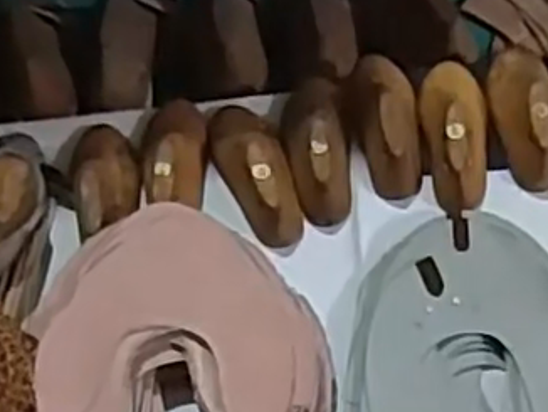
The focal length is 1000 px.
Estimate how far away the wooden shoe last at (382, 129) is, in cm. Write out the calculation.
Opposite edges: (378, 55), (396, 204)
Actual span ~ 11.7 cm
Apparent span = sqrt((396 - 378)**2 + (204 - 55)**2) = 150 px
Depth = focal length * actual span / apparent span = 1000 * 11.7 / 150 = 78.0 cm
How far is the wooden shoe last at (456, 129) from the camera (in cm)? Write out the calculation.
Opposite edges: (445, 61), (470, 212)
Actual span ~ 11.8 cm
Apparent span = sqrt((470 - 445)**2 + (212 - 61)**2) = 153 px
Depth = focal length * actual span / apparent span = 1000 * 11.8 / 153 = 77.1 cm
